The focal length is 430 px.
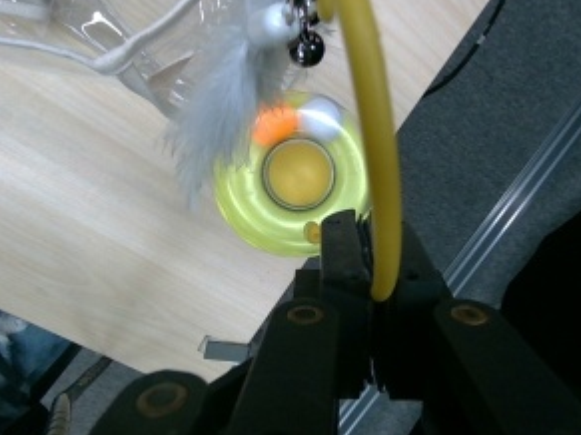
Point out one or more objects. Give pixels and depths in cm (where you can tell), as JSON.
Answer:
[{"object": "metal rail", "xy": [526, 188], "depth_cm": 118.9}, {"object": "pouch", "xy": [52, 10], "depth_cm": 36.1}, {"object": "small bell", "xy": [306, 42]}]

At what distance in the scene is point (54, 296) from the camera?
42.3 centimetres

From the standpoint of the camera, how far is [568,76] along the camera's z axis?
113.2cm

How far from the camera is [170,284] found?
43.8 centimetres

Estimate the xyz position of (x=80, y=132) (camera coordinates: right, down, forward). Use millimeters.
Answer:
(-182, -74, 392)

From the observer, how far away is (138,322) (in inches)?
17.45

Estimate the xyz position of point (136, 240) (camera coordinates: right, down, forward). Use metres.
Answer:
(-0.145, 0.022, 0.423)

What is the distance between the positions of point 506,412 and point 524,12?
1.299m

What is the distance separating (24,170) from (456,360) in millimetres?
421

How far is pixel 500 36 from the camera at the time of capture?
1.079 meters

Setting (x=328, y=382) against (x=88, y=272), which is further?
(x=88, y=272)

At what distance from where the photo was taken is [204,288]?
44.5 cm

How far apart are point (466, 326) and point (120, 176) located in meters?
0.388

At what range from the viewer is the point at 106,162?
401 mm

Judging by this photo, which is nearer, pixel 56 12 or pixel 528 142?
pixel 56 12

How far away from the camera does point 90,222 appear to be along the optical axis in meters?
0.412

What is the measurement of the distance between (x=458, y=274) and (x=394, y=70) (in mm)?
932

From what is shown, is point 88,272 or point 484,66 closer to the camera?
point 88,272
